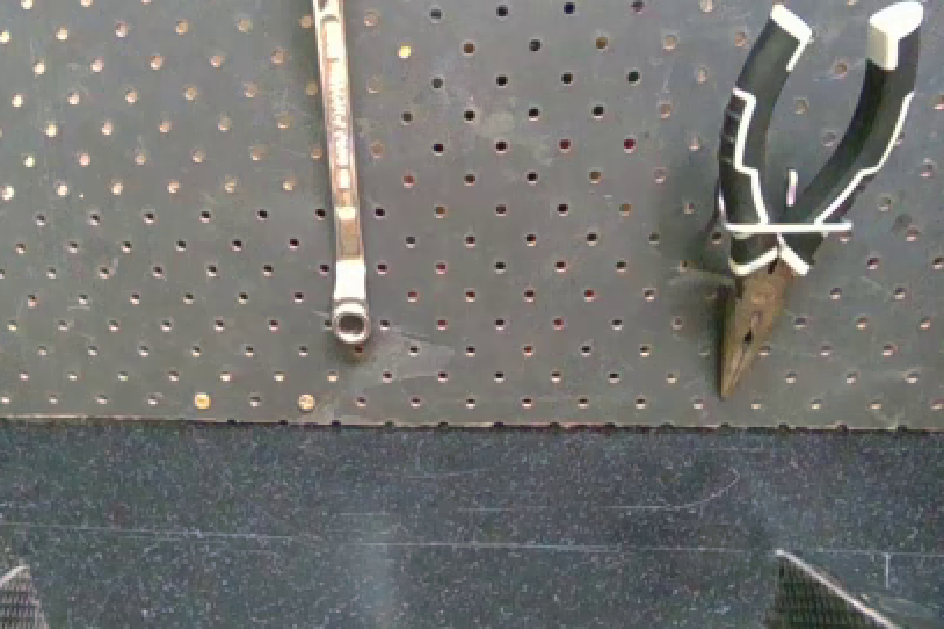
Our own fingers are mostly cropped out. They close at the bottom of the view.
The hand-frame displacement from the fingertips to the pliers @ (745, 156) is 11.9 cm to the right, 0.8 cm up and 21.1 cm forward.
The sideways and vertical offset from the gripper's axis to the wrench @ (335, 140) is 3.6 cm to the left and 0.4 cm up.
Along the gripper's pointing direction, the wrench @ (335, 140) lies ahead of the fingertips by 24.1 cm.
